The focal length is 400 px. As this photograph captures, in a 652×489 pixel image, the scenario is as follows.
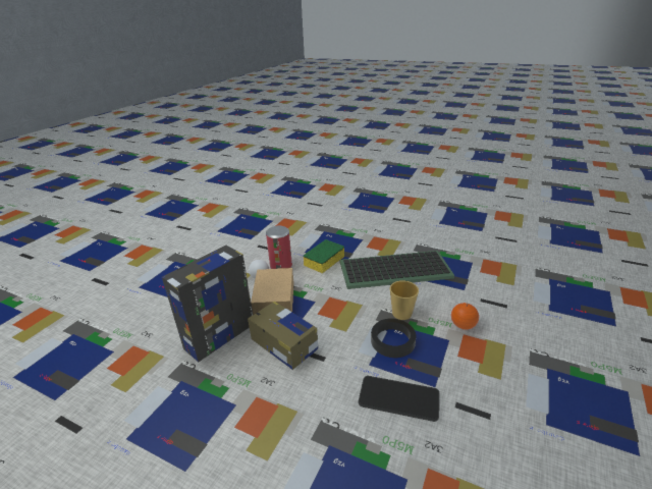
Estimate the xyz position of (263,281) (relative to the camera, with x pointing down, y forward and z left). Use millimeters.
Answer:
(97, 1051, 163)

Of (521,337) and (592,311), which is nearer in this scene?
(521,337)

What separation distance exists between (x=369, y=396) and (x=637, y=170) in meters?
1.692

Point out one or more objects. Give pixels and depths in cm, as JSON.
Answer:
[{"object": "keyboard", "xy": [394, 269], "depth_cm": 113.9}, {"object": "cup", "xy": [403, 305], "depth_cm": 95.2}, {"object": "box", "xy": [283, 334], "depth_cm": 86.2}]

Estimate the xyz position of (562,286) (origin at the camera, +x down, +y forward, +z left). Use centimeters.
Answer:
(11.3, 107.6, -63.2)

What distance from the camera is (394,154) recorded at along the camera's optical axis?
2014mm

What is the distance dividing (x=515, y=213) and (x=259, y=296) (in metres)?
0.982

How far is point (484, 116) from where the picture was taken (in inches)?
101.20

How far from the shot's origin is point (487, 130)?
2.304 meters

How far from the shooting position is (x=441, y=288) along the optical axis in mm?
1085

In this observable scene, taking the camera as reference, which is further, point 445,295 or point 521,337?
point 445,295

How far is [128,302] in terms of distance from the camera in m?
1.078

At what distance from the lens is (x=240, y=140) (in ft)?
7.558

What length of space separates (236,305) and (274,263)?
259mm

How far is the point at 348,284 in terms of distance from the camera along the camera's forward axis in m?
1.090

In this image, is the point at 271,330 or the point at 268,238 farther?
the point at 268,238

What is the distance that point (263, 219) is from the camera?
1460mm

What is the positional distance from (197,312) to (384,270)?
1.739ft
